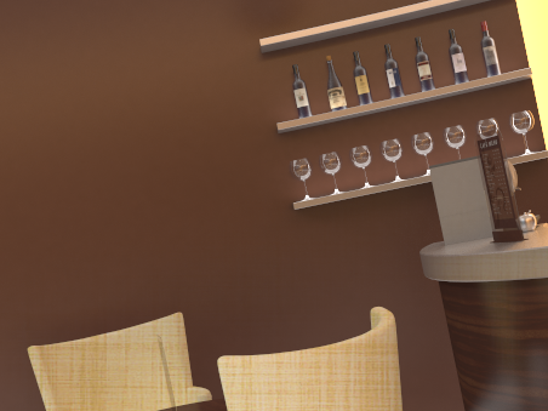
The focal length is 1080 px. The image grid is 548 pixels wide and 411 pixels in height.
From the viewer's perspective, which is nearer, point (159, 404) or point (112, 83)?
point (159, 404)

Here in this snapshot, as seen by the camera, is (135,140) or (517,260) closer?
(517,260)

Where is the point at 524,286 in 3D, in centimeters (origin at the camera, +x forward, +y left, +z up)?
(363, -83, -27)

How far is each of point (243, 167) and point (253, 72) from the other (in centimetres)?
52

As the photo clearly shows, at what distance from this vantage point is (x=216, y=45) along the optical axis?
19.2ft

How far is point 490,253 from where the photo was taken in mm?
3677

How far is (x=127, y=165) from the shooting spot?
5782 mm

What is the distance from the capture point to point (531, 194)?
18.8 feet

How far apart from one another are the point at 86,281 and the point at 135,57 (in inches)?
48.8

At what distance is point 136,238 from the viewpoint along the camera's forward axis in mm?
5770

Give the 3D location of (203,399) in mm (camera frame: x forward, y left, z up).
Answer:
(4591, 305, -833)

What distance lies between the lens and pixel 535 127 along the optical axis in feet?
18.7

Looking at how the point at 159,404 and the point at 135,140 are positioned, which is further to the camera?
the point at 135,140

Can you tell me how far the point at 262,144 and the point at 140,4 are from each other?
1.01 m

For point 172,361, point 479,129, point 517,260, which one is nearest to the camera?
point 517,260

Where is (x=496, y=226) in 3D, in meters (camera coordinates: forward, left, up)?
(4.12, -0.84, -0.08)

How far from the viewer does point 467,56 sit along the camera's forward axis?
576 centimetres

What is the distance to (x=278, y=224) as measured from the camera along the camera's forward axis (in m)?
5.85

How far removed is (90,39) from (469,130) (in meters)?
2.09

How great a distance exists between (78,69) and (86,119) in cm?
27

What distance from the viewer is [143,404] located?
196 inches

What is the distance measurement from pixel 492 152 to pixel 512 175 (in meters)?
0.55

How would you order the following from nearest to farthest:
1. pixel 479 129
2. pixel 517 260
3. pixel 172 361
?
pixel 517 260
pixel 172 361
pixel 479 129
